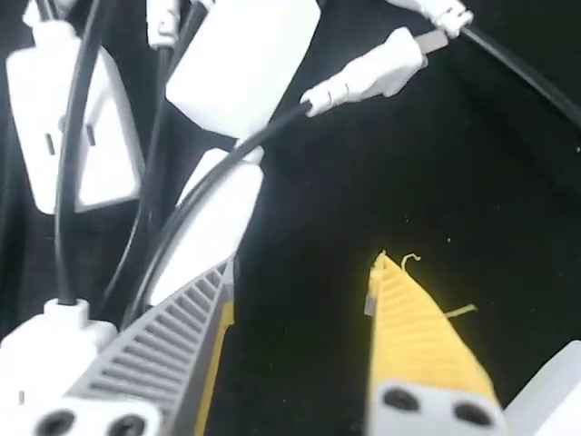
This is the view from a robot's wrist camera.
the spot at pixel (456, 243) depth (from camera): 0.15 m
the spot at pixel (268, 374) distance to camera: 0.14 m
camera depth of the spot at pixel (411, 164): 0.15 m
camera-to-spot at pixel (544, 285) distance: 0.15 m
the spot at pixel (164, 414) distance from viewpoint: 0.07 m
3D distance between the spot at pixel (456, 243) and the spot at pixel (540, 221): 0.03 m
3D dist the spot at pixel (158, 81) to the spot at pixel (411, 164): 0.10 m
the spot at pixel (540, 221) depth (from camera): 0.15 m
